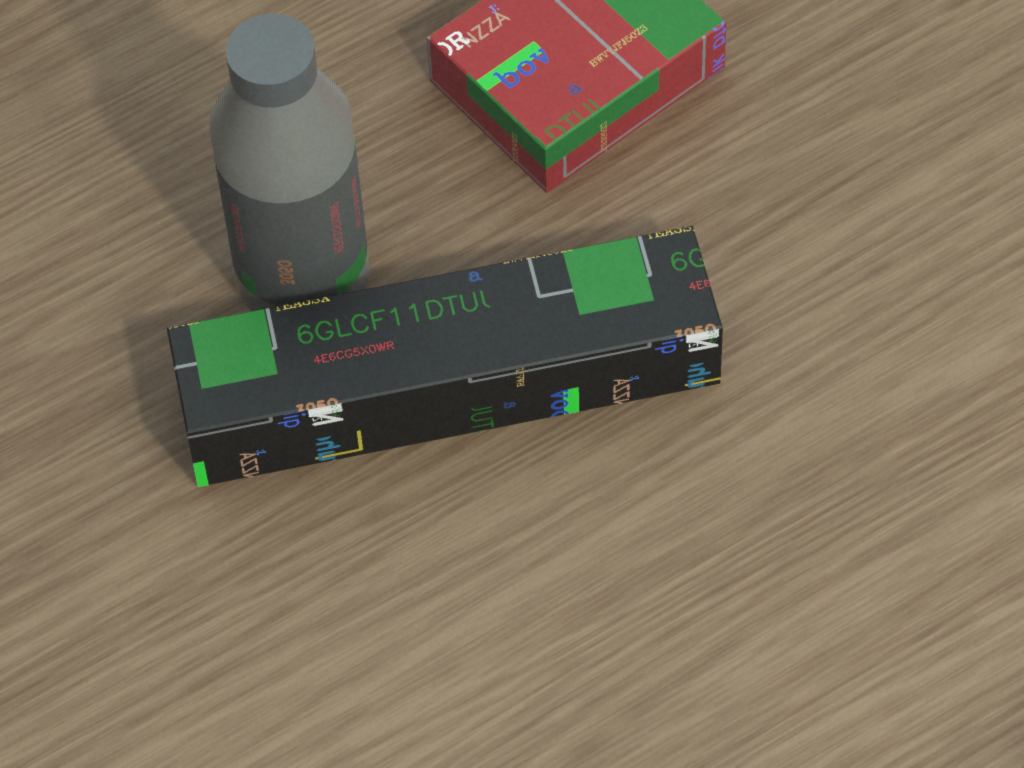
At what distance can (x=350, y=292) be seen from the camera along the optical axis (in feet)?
4.024

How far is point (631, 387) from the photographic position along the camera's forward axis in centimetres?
123.6

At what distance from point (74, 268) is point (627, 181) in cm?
21.0

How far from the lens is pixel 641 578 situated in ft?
3.960

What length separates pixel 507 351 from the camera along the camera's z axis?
121.1cm

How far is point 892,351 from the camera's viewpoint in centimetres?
125.3

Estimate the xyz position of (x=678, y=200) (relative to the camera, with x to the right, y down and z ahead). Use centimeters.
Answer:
(6.2, -6.9, 129.0)

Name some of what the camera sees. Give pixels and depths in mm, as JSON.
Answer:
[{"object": "box", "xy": [572, 72], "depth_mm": 1286}]

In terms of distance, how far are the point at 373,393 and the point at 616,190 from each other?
0.147 metres

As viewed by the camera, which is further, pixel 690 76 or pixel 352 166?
pixel 690 76

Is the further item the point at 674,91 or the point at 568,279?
the point at 674,91

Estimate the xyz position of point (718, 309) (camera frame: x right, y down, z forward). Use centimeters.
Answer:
(7.6, -2.7, 126.5)

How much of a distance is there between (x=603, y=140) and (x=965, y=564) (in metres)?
0.218

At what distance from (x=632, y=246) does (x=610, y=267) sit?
1.2 cm

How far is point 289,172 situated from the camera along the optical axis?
118.2 centimetres

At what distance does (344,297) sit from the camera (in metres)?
1.225

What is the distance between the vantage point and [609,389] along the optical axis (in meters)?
1.234
